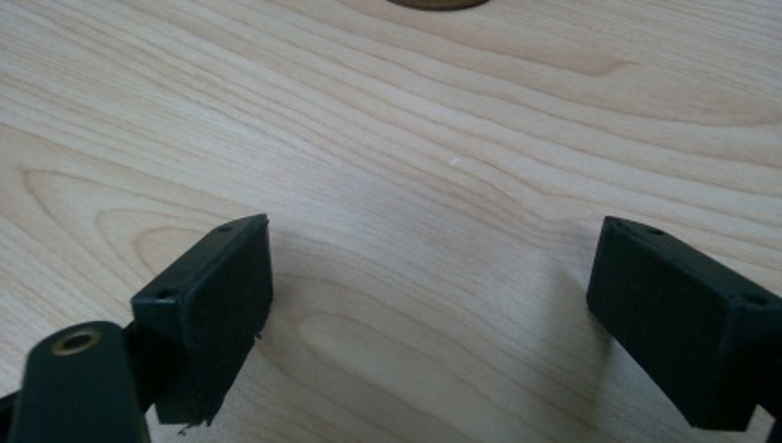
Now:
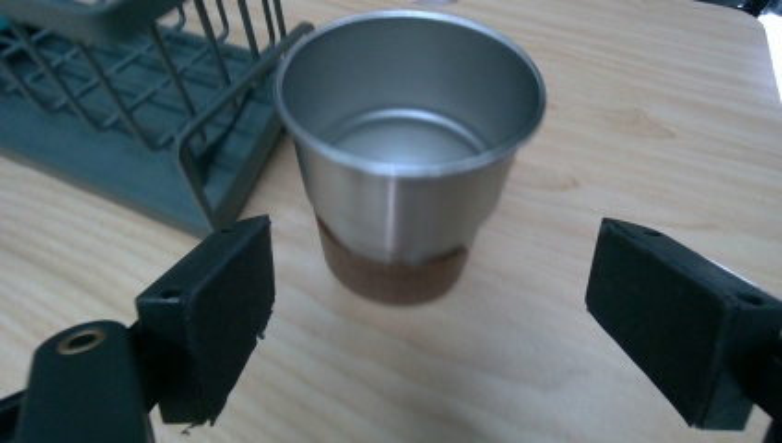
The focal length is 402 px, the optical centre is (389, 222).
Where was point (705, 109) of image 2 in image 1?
out of view
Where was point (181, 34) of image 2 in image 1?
out of view
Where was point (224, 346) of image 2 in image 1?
on the gripper
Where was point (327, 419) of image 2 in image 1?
[363, 92]
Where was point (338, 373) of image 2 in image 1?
[373, 59]
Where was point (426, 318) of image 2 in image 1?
[465, 21]
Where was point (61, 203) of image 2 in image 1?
out of view
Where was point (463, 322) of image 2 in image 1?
[505, 24]
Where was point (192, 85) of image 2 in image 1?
out of view
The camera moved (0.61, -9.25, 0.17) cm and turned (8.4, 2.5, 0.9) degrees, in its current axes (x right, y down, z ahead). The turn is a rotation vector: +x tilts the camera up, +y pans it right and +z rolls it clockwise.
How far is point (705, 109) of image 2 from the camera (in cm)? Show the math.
Same point in image 1: out of view, so can't triangulate
Estimated depth ~ 24.1 cm
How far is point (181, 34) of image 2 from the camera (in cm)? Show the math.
Same point in image 1: out of view, so can't triangulate
Estimated depth ~ 21.0 cm
